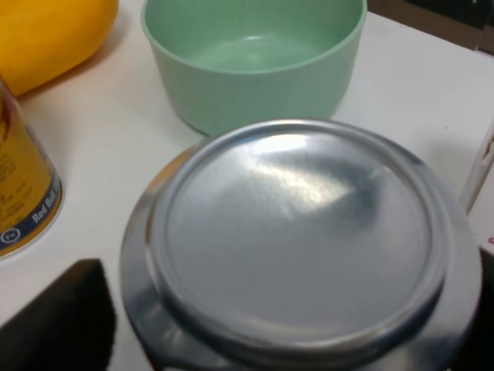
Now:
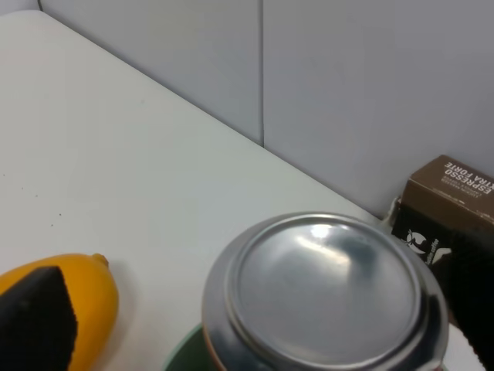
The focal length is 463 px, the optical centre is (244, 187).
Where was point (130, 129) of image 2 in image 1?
out of view
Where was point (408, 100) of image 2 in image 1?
out of view
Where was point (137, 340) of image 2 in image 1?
[131, 47]
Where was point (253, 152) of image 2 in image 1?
out of view
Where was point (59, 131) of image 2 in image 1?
out of view
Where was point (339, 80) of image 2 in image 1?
out of view
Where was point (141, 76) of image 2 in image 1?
out of view
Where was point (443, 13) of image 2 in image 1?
out of view
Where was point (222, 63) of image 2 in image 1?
out of view
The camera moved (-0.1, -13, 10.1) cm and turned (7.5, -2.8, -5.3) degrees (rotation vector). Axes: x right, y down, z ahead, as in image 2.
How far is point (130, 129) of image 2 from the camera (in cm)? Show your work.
Match in image 1: out of view, so can't triangulate
Depth by eye ≈ 35.5 cm
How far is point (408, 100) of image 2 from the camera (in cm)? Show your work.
Match in image 1: out of view, so can't triangulate
Depth by eye ≈ 21.0 cm
